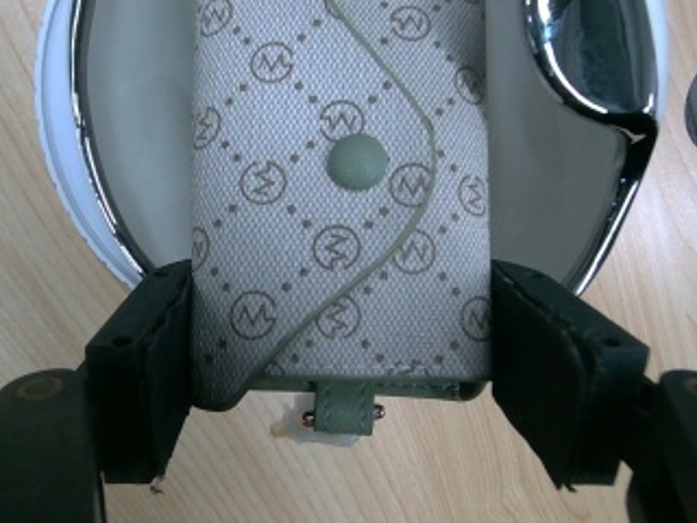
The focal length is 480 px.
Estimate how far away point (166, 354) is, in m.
0.07
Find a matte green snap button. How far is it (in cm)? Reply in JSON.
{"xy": [358, 162], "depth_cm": 8.2}
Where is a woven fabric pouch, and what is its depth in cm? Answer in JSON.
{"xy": [336, 197], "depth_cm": 8.2}
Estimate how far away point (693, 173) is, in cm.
25.1
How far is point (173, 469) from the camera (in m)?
0.20
